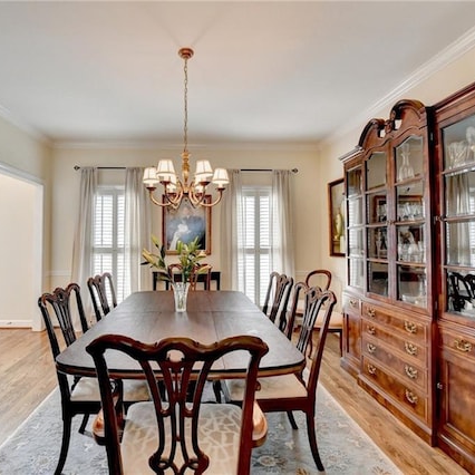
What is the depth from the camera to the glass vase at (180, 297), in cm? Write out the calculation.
Opposite edges: (181, 282), (179, 312)
Physical span across the line of sight ≈ 22.8 cm
Span in pixels = √((181 - 179)² + (312 - 282)²) = 30 px
Focal length ≈ 350 px
Distance from the camera = focal length · physical span / span in pixels = 350 · 22.8 / 30 = 266.0 cm
